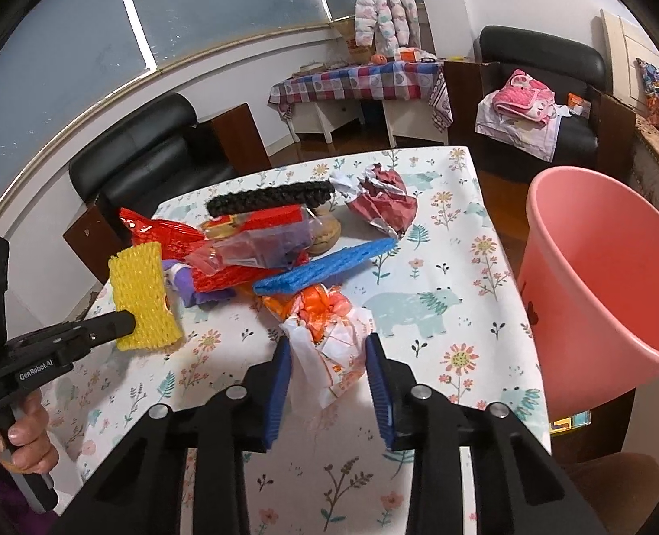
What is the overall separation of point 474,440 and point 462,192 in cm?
23.1

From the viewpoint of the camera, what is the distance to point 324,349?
0.118 meters

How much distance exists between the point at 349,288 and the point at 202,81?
1.843 meters

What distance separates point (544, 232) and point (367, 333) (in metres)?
0.135

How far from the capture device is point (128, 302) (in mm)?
162

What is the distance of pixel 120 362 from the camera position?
0.651 feet

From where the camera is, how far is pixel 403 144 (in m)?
1.459

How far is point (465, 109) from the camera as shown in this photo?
0.938 meters

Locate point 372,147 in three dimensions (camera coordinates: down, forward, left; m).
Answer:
(-0.765, 1.564, -0.271)

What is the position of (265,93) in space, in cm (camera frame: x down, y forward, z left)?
(-131.0, 165.1, 47.4)

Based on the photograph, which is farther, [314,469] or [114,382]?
[114,382]

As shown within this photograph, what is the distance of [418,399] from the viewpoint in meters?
0.073

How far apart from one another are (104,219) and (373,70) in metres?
1.414

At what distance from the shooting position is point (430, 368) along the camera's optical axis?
0.139 meters

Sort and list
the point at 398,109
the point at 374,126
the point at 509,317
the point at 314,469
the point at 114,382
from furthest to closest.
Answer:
the point at 374,126, the point at 398,109, the point at 114,382, the point at 509,317, the point at 314,469

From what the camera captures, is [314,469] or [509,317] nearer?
[314,469]

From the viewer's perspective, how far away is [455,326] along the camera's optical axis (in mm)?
153
